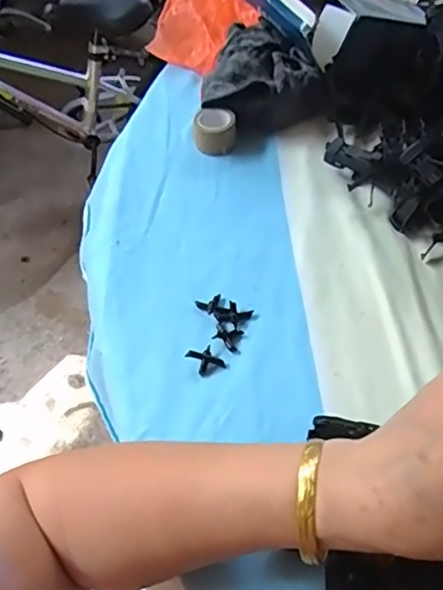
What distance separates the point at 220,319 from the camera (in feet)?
1.40

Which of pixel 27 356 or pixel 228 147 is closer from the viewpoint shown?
pixel 228 147

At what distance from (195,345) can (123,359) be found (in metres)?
0.05

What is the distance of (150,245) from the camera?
0.48 metres

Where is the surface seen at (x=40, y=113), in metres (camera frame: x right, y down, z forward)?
(-0.476, -0.476, 1.602)

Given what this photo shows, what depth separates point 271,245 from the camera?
0.47 metres

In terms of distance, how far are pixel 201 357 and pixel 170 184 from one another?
0.19 m

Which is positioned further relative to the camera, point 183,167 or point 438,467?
point 183,167

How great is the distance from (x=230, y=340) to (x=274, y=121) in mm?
235

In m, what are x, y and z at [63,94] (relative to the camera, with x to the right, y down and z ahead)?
(-0.415, -0.525, 1.605)

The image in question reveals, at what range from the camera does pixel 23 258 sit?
5.583ft

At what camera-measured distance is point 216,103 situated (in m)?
0.55

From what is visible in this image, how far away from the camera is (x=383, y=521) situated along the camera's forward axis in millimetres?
224

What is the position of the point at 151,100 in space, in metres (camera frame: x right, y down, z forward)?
(-0.071, -0.197, 0.617)

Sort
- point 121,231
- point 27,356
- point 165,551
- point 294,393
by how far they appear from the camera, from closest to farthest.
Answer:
point 165,551, point 294,393, point 121,231, point 27,356

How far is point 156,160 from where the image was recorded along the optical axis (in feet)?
1.80

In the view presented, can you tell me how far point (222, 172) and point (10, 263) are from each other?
4.288ft

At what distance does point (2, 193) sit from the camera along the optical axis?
74.17 inches

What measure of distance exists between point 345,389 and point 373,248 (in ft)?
0.43

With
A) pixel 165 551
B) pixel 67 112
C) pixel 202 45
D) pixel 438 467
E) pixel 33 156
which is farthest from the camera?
pixel 33 156

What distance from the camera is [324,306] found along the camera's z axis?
1.398ft

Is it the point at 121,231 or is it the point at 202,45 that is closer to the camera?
the point at 121,231

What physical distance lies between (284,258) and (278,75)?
176 millimetres
